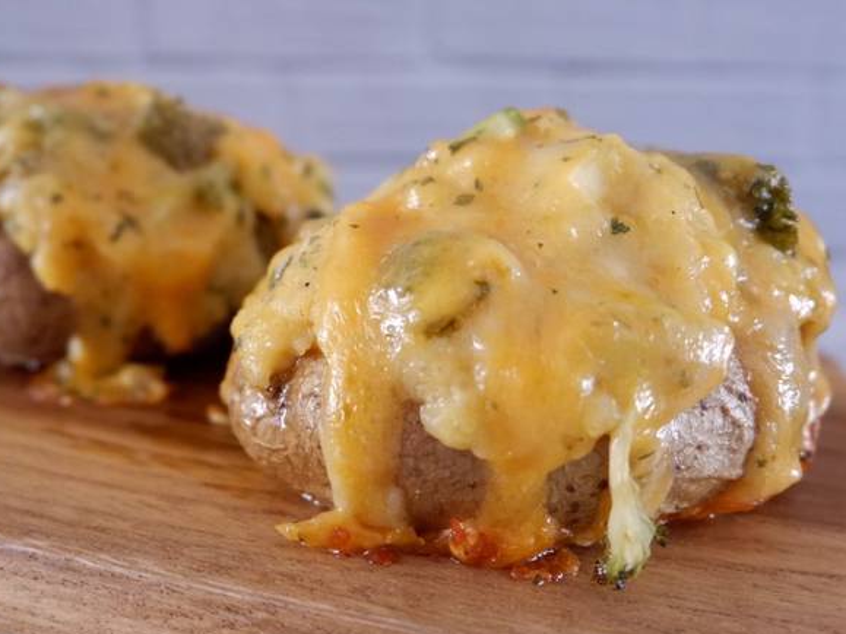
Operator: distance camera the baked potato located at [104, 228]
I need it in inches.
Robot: 14.1 in
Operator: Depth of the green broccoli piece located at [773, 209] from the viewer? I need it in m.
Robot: 0.292 m
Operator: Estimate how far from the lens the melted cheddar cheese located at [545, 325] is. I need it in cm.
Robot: 26.3 cm
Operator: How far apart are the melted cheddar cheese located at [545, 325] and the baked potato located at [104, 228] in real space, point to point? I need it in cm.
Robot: 12.2 cm
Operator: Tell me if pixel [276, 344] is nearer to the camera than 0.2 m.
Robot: no
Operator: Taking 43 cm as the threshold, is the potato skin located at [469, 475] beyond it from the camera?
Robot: no
